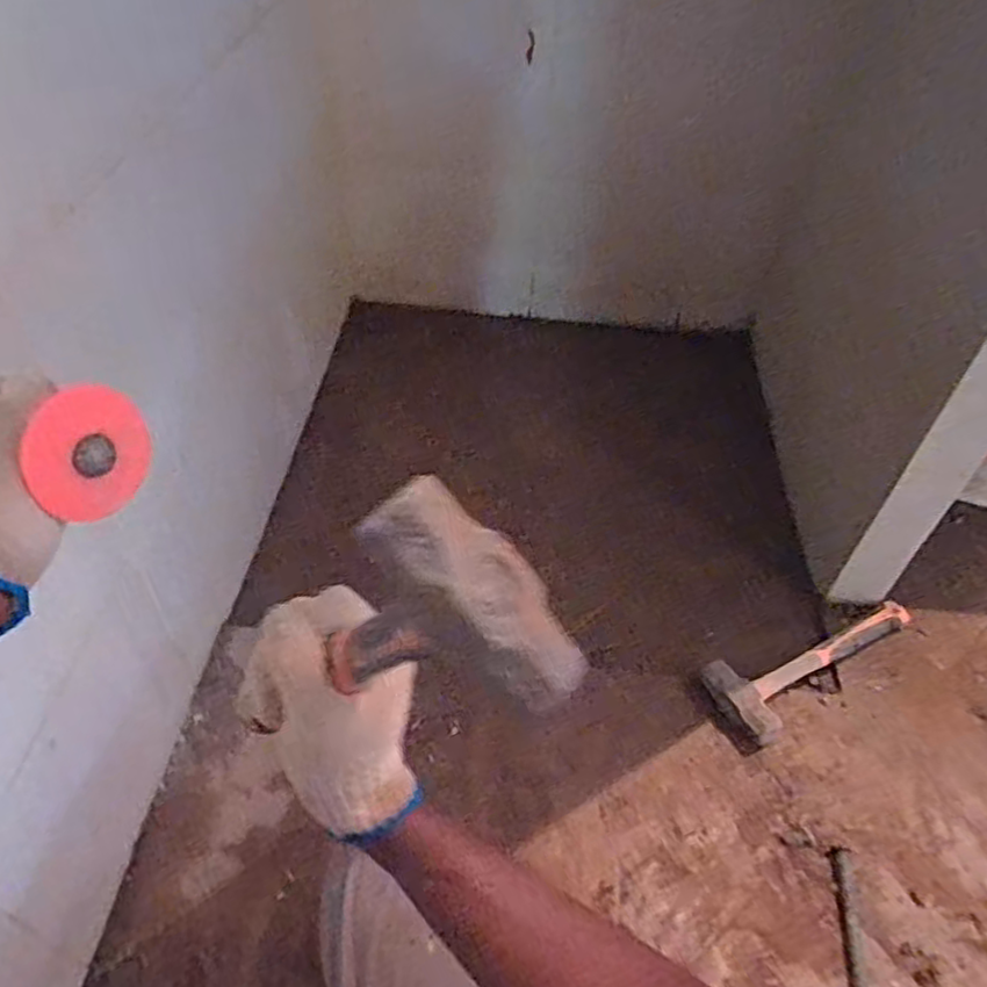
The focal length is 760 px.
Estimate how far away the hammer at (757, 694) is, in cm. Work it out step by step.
Edges: (705, 690), (911, 619)
Real size across the view ≈ 31.7 cm
Size in the image = sqrt((911 - 705)^2 + (690 - 619)^2) = 218 px
Depth = focal length * real size / size in the image = 760 * 31.7 / 218 = 110.5 cm
